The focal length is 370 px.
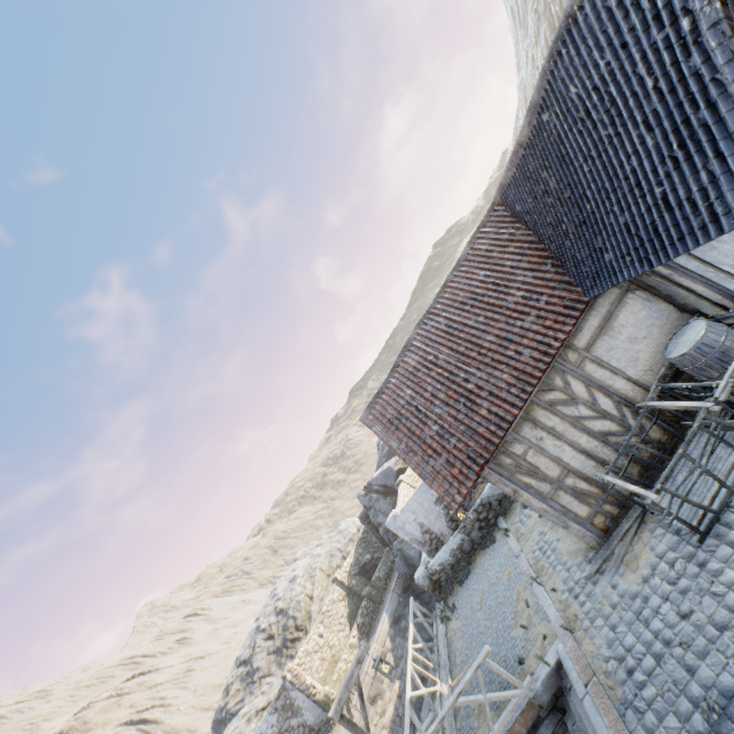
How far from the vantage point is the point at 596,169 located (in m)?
6.12

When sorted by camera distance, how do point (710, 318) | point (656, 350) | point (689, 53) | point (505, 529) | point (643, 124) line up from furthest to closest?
point (505, 529) > point (656, 350) > point (710, 318) > point (643, 124) > point (689, 53)

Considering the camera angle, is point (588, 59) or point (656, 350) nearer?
point (588, 59)

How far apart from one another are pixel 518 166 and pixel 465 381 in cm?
534

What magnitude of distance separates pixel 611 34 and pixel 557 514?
8137 mm

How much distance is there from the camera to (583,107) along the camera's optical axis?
19.2ft

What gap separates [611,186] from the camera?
5.91 m

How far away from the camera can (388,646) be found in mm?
18969

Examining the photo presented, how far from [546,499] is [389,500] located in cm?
1779

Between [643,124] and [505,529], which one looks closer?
[643,124]

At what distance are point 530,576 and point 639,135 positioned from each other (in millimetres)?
9157

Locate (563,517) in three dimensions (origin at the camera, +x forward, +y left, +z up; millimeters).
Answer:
(7781, -4170, -3198)

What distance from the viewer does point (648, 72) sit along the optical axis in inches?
178

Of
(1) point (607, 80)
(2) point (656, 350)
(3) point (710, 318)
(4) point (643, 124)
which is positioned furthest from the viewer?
(2) point (656, 350)

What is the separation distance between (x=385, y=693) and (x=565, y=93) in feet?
75.2

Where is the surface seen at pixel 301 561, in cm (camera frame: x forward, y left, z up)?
(3478, 625, -1842)

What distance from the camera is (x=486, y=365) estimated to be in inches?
351

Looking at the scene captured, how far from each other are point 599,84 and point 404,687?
23266mm

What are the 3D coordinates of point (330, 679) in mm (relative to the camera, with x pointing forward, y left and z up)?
(19125, 1883, -16286)

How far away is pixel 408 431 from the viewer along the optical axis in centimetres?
986

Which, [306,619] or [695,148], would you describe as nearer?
[695,148]

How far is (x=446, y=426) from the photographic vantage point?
9.03 meters

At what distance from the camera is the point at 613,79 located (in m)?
5.09
